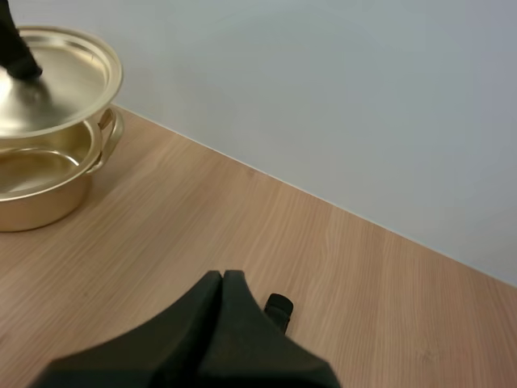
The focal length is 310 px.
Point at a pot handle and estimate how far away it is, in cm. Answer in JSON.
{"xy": [111, 116], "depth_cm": 33.7}
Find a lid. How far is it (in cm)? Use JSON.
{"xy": [79, 81], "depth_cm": 29.7}
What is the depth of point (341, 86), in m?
0.355
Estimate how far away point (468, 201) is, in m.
0.386
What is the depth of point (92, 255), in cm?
31.4
